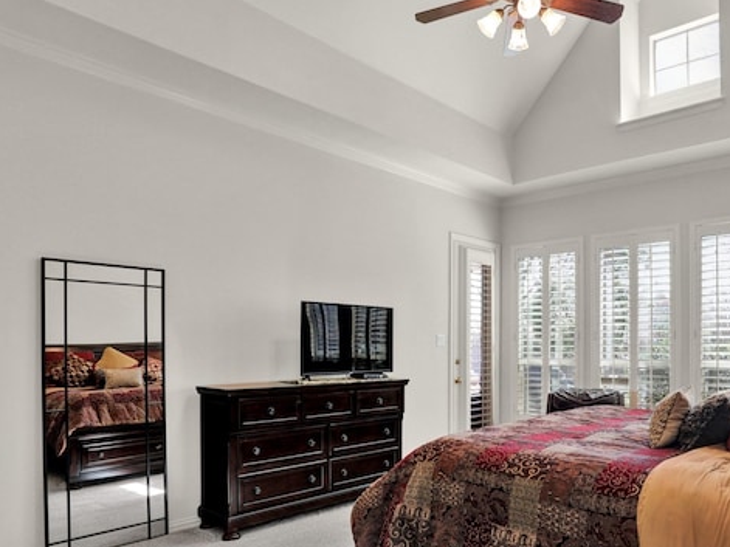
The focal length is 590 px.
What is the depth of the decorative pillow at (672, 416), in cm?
230.7
